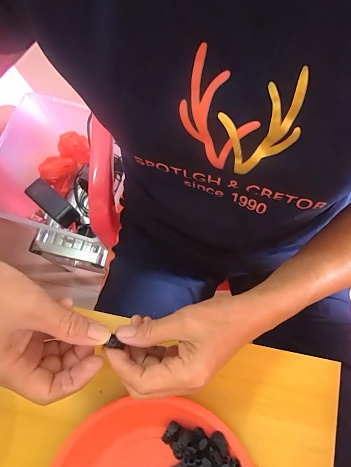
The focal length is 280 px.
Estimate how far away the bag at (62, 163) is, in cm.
71.0
